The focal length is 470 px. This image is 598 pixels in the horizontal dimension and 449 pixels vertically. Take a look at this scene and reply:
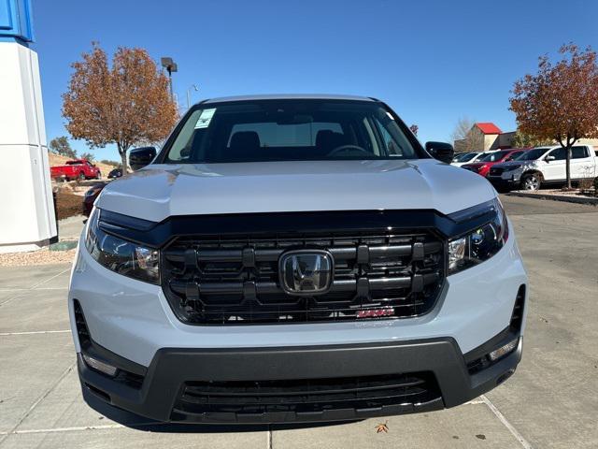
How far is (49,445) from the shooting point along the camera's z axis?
2424 mm

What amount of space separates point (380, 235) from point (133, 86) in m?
23.9

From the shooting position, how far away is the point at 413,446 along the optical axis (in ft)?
7.73

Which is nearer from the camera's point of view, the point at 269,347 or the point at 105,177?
the point at 269,347

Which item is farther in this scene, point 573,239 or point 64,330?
point 573,239

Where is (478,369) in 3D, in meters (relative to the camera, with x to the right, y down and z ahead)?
(0.76, 0.61, 2.00)

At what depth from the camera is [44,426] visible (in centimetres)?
260

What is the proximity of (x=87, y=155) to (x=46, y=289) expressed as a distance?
81030mm

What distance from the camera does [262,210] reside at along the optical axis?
6.23 ft

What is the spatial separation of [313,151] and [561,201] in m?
14.3

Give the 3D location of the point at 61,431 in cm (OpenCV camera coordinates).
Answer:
(-128, 111, 255)

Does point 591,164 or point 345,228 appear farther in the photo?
point 591,164

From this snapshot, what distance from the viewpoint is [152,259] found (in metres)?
1.91

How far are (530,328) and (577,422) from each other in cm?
141

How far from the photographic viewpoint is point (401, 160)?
9.41 ft

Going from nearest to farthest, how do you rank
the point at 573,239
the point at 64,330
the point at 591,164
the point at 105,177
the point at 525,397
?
the point at 525,397, the point at 64,330, the point at 573,239, the point at 591,164, the point at 105,177

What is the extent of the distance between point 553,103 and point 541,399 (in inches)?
696

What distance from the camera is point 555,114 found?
17.4m

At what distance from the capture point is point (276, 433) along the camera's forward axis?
8.13 ft

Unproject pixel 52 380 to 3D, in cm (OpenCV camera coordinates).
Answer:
(-163, 103, 313)

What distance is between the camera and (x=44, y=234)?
26.6 ft

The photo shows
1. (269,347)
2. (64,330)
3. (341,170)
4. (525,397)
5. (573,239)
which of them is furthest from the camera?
(573,239)

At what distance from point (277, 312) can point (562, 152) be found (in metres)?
20.5
